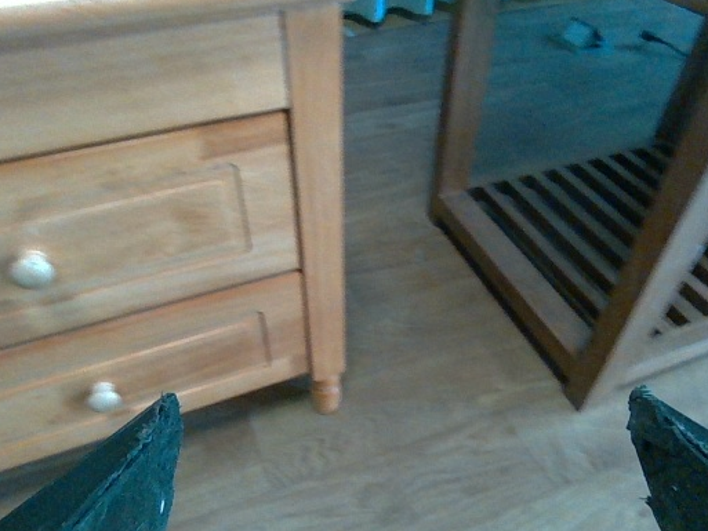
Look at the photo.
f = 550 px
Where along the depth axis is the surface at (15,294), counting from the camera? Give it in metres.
Looks like 0.378 m.
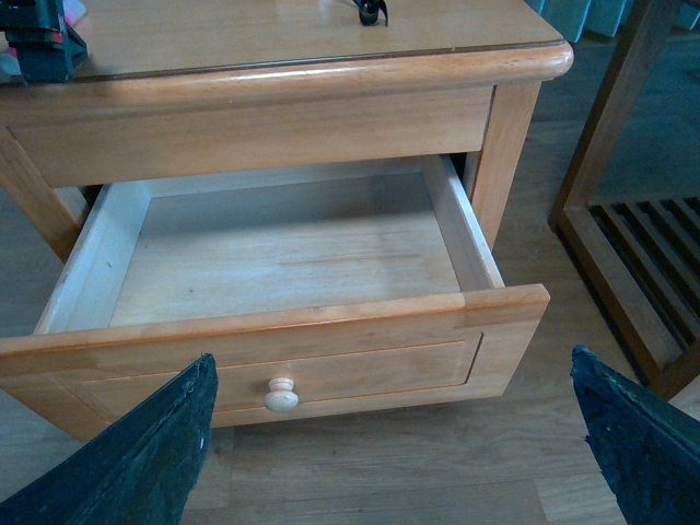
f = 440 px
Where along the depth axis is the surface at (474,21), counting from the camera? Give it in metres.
Looks like 0.347 m.
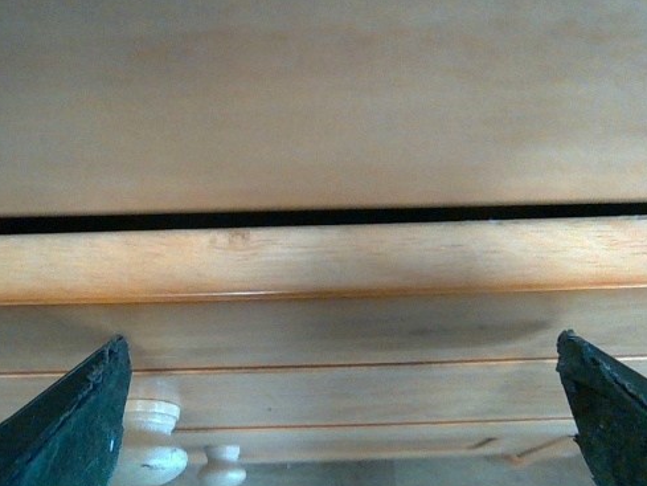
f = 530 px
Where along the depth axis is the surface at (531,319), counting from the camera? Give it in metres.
Looks like 0.096 m.
